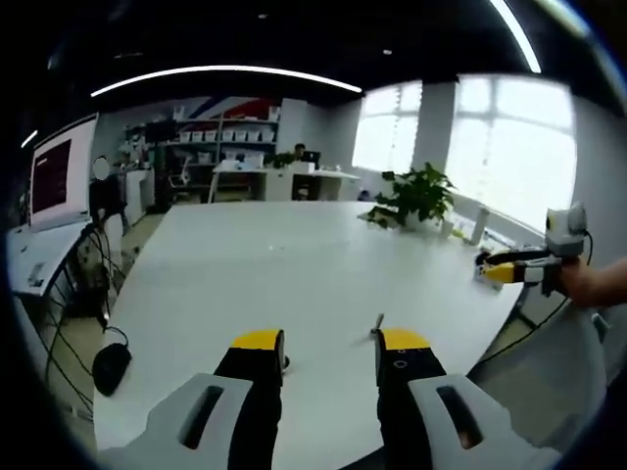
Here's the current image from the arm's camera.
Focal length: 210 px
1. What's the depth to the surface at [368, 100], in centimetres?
369.5 centimeters
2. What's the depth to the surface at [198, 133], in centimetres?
396.2 centimeters
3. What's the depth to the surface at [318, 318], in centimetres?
39.1 centimeters
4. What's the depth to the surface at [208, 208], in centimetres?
93.6 centimeters
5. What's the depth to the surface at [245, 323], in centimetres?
34.5 centimeters
